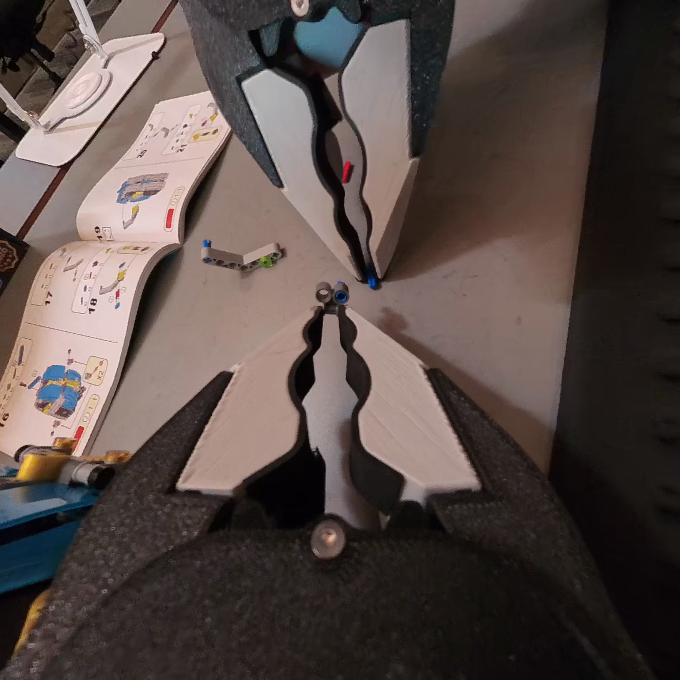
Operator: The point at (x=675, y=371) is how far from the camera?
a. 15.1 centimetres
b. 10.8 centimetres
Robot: b
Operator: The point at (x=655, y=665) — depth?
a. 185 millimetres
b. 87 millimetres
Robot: b
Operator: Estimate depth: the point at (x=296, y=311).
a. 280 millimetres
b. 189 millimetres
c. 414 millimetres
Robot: b
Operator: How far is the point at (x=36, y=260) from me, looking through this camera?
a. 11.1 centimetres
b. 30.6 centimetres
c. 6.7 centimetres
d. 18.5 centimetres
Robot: b
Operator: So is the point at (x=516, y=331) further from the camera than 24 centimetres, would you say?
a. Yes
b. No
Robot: b
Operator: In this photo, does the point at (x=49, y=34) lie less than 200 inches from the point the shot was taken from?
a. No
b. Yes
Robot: b
